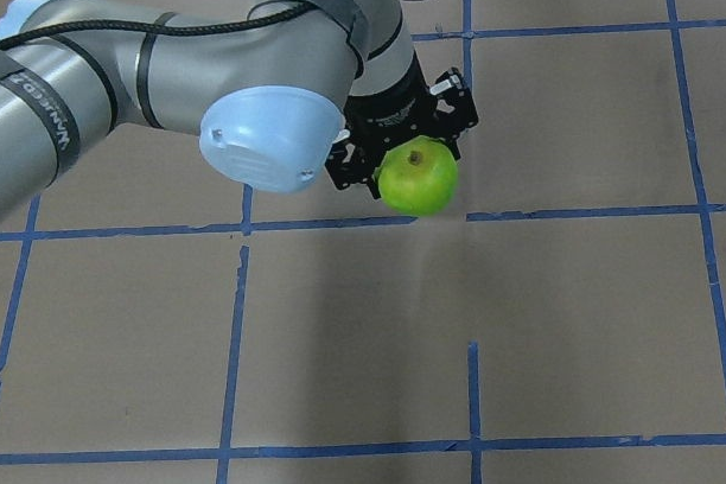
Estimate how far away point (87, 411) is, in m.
0.82
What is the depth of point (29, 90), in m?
0.44
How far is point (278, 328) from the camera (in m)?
0.84
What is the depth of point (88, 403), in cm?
82.6
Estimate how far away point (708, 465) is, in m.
0.77
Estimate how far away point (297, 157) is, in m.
0.48
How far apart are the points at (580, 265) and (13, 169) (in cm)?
56.6
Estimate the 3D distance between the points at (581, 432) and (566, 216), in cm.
22.5
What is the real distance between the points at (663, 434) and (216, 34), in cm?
54.0
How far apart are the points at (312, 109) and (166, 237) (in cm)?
47.4
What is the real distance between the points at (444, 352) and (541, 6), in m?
0.44
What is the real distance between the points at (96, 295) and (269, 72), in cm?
49.5
